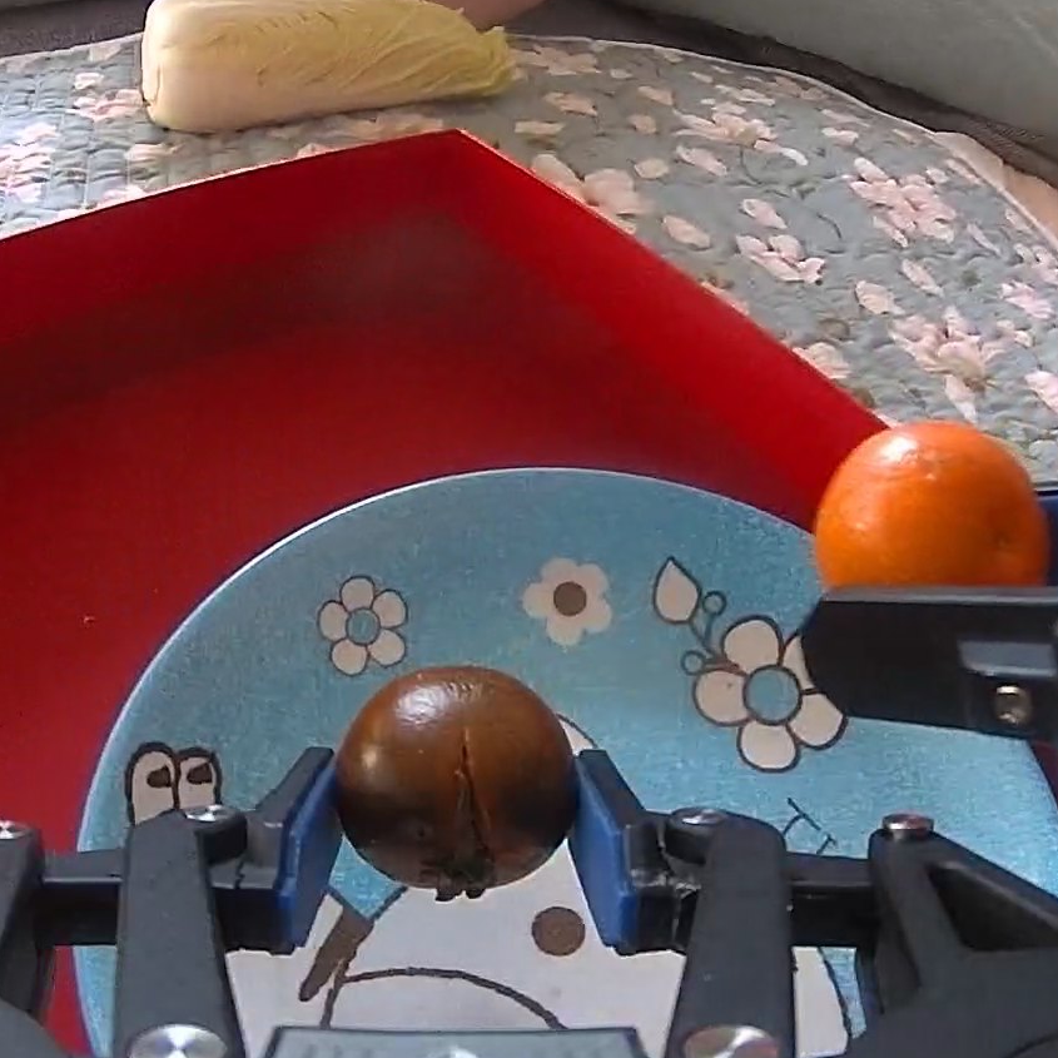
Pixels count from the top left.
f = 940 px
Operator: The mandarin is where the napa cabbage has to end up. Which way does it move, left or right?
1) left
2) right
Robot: 2
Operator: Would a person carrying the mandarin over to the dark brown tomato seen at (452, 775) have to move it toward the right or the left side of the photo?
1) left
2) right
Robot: 1
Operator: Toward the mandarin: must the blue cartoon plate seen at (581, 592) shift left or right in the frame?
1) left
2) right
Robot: 2
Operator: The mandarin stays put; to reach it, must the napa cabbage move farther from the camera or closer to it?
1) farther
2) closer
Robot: 2
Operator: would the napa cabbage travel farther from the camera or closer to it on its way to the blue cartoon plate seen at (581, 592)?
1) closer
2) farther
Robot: 1
